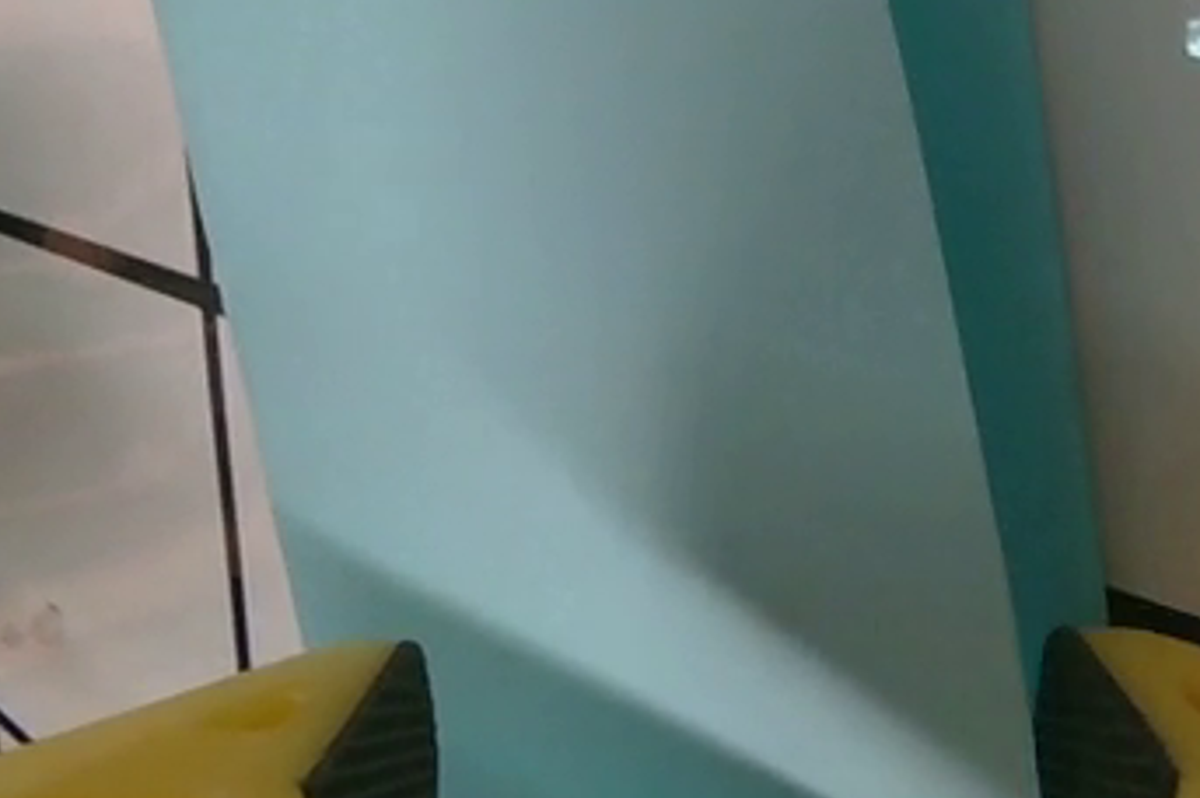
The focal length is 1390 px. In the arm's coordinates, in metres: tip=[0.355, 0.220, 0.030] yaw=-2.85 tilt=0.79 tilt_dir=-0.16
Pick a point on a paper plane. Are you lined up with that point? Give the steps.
Paper plane: pixel (603, 222)
Where the gripper would land if it went straight down: (796, 675)
Gap right in the image ≈ -0.018 m
Gap up in the image ≈ 0.031 m
Image right, in the arm's axes = (cos(yaw), sin(yaw)) = (cos(-2.85), sin(-2.85)) = (-0.958, -0.287)
Image up, in the arm's axes = (-sin(yaw), cos(yaw)) = (0.287, -0.958)
Move = gap right · image right + gap up · image up = -0.018 · (-0.958, -0.287) + 0.031 · (0.287, -0.958) = (0.026, -0.025) m
New position = tip + move = (0.355, 0.220) + (0.026, -0.025) = (0.381, 0.195) m
Length of the move = √(0.026² + (-0.025)²) = 0.036 m
Lined up (within 0.02 m)? 0.036 ≥ 0.02, so no
